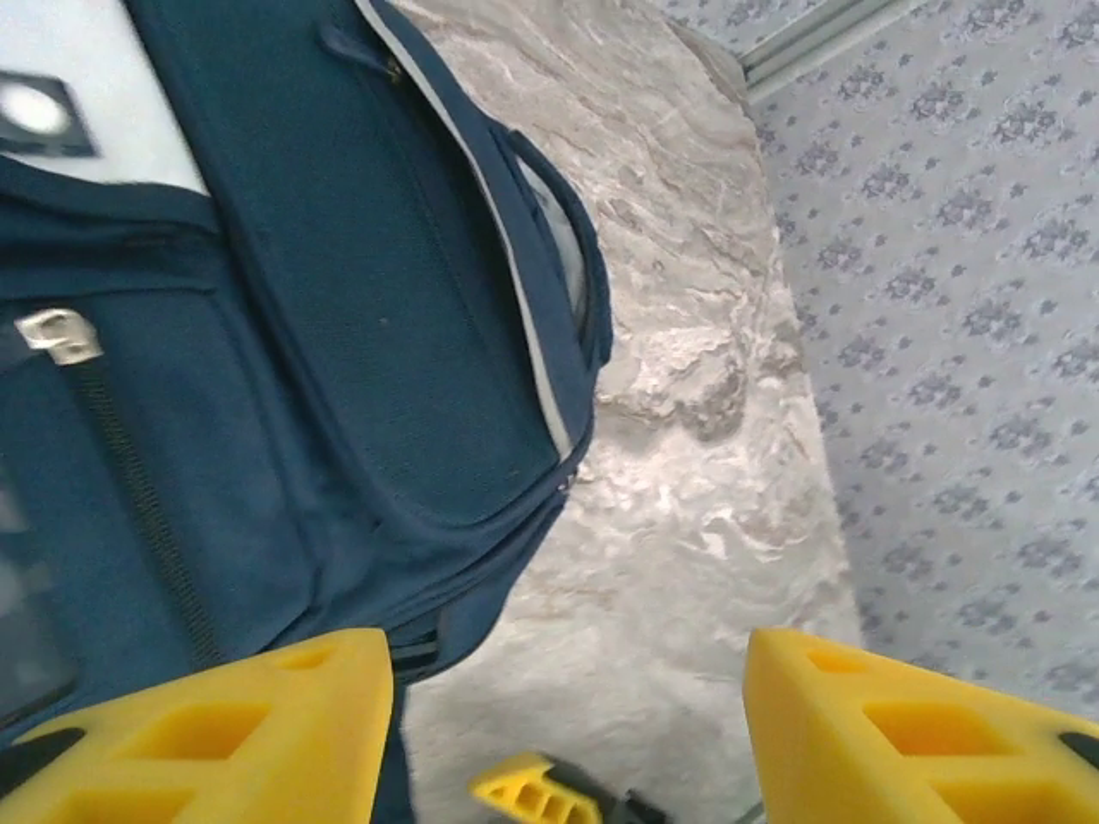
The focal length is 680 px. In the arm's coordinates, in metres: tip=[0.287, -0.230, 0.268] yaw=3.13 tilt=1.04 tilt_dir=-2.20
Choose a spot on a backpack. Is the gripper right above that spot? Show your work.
Backpack: at (299, 390)
Spot straight below the gripper: (228, 649)
Gap right in the image ~ 0.009 m
Gap up in the image ~ 0.076 m
Image right, in the arm's axes = (cos(yaw), sin(yaw)) = (cos(3.13), sin(3.13)) = (-1.000, 0.012)
Image up, in the arm's axes = (-sin(yaw), cos(yaw)) = (-0.012, -1.000)
Move = gap right * image right + gap up * image up = 0.009 * (-1.000, 0.012) + 0.076 * (-0.012, -1.000) = (-0.010, -0.076) m
Target = tip + move = (0.287, -0.230) + (-0.010, -0.076) = (0.277, -0.306) m
Length of the move = sqrt((-0.010)**2 + (-0.076)**2) = 0.077 m
Lined up (within 0.02 m)? 0.077 >= 0.02, so no
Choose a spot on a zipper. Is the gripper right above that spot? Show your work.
Zipper: at (59, 333)
Spot straight below the gripper: (228, 649)
Gap right in the image ~ -0.054 m
Gap up in the image ~ 0.074 m
Image right, in the arm's axes = (cos(yaw), sin(yaw)) = (cos(3.13), sin(3.13)) = (-1.000, 0.012)
Image up, in the arm's axes = (-sin(yaw), cos(yaw)) = (-0.012, -1.000)
Move = gap right * image right + gap up * image up = -0.054 * (-1.000, 0.012) + 0.074 * (-0.012, -1.000) = (0.053, -0.075) m
Target = tip + move = (0.287, -0.230) + (0.053, -0.075) = (0.340, -0.305) m
Length of the move = sqrt(0.053**2 + (-0.075)**2) = 0.092 m
Lined up (within 0.02 m)? 0.092 >= 0.02, so no
